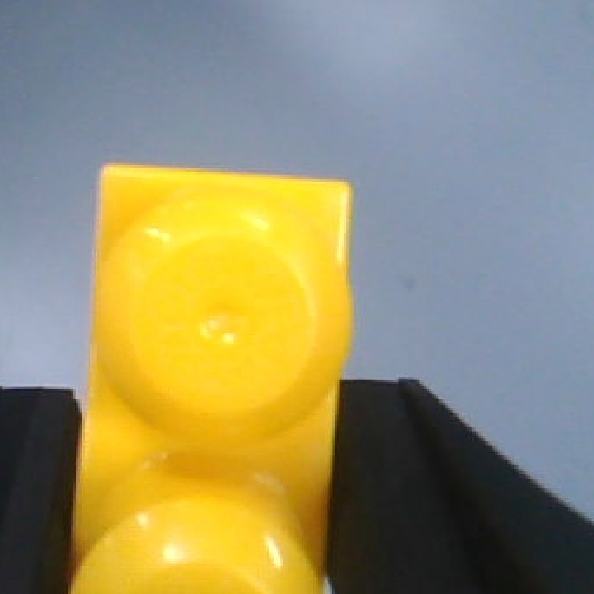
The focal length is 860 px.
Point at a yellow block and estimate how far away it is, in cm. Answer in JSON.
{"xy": [221, 320], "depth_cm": 10.1}
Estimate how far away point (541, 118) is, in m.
1.289
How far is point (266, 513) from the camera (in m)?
0.094
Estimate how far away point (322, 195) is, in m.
0.116
